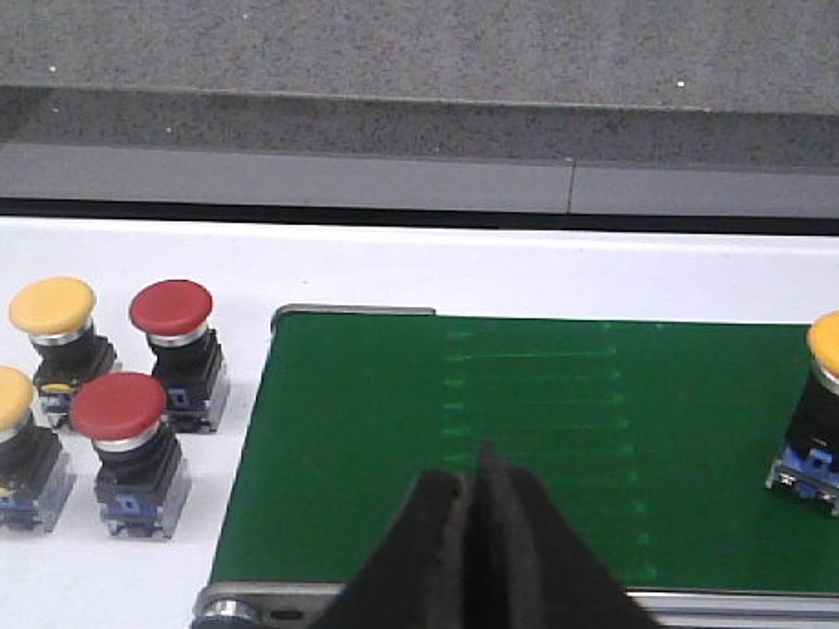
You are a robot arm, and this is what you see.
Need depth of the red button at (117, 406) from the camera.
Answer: 0.382m
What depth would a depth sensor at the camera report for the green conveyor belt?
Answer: 0.388m
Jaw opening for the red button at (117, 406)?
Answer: 0.038m
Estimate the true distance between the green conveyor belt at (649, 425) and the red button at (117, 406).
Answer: 0.227m
